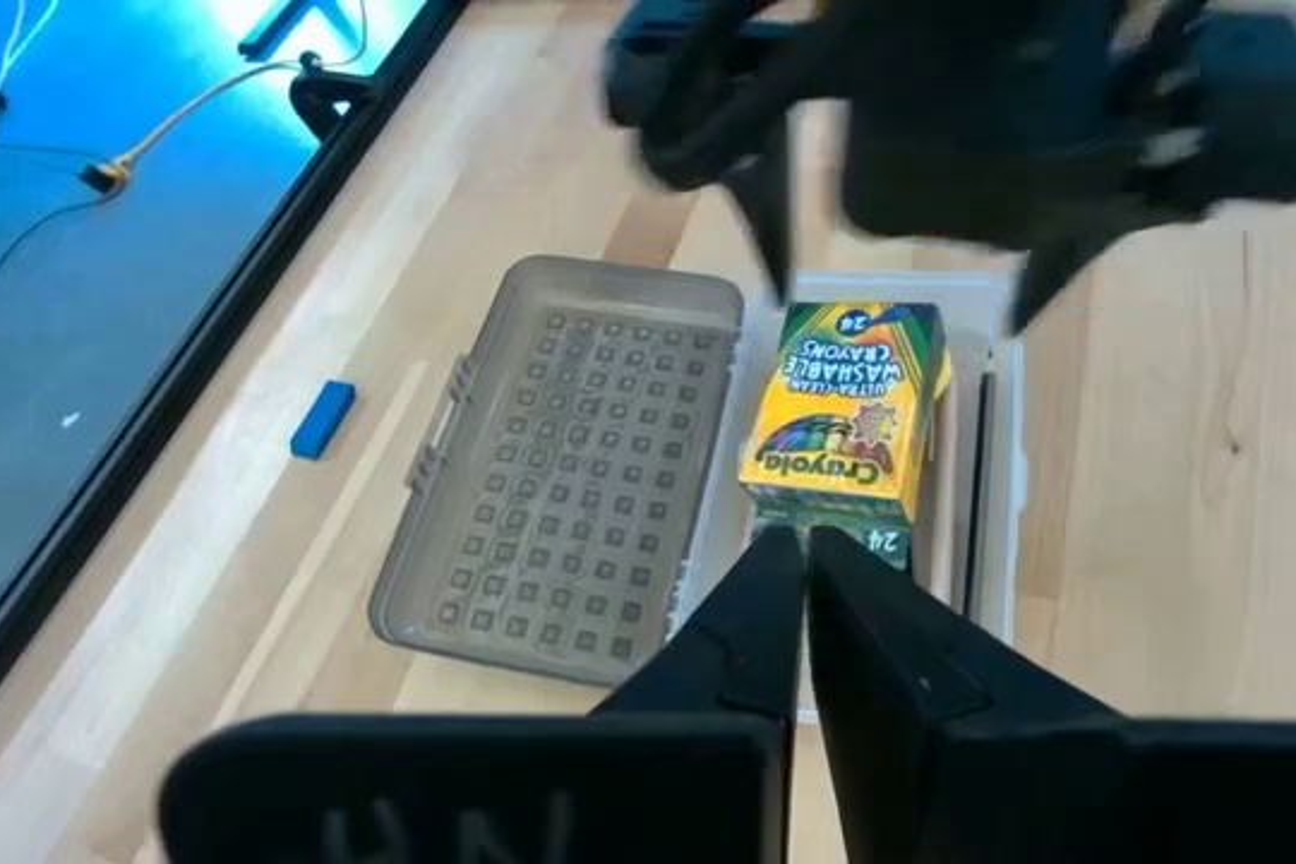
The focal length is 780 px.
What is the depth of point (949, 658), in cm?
6.8
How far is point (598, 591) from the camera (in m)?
0.361
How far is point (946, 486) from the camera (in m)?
0.348
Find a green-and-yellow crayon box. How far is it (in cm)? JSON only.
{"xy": [860, 373], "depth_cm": 31.2}
